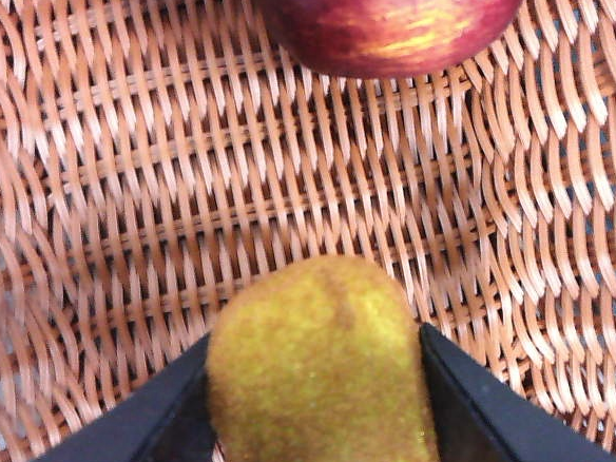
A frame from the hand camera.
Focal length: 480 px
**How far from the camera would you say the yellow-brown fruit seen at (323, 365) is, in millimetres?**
96 millimetres, roughly.

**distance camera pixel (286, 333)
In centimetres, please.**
Estimated at 9.9 centimetres.

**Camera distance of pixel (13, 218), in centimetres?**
Looks like 13.2 centimetres.

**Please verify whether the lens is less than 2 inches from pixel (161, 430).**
No

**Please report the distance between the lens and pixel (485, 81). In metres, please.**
0.140 metres, roughly.

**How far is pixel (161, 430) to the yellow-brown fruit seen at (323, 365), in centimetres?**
They're about 3.2 centimetres apart.

